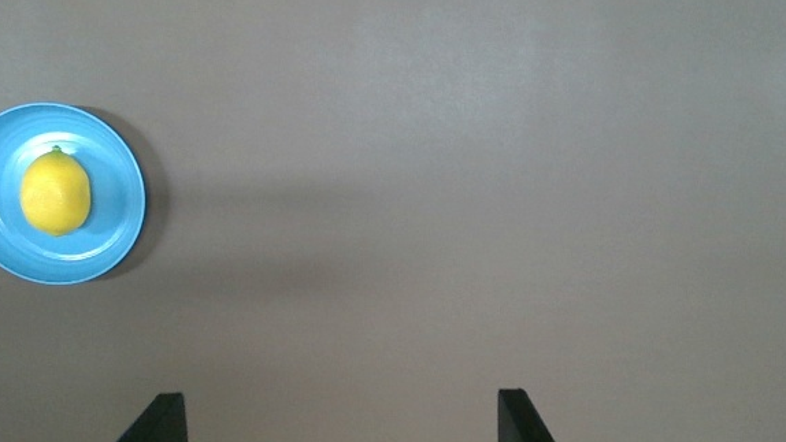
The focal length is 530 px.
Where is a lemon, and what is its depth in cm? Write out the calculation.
Position in the image: (58, 192)
Endpoints: (28, 167), (84, 223)
Apparent size = sqrt((84 - 28)^2 + (223 - 167)^2) = 79 px
Physical size ≈ 7.6 cm
Distance from the camera = focal length * physical size / apparent size = 530 * 7.6 / 79 = 51.0 cm
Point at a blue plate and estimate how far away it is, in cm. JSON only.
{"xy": [115, 204], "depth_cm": 58.3}
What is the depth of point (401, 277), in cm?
61.2
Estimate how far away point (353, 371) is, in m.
0.627
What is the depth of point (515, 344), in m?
0.627
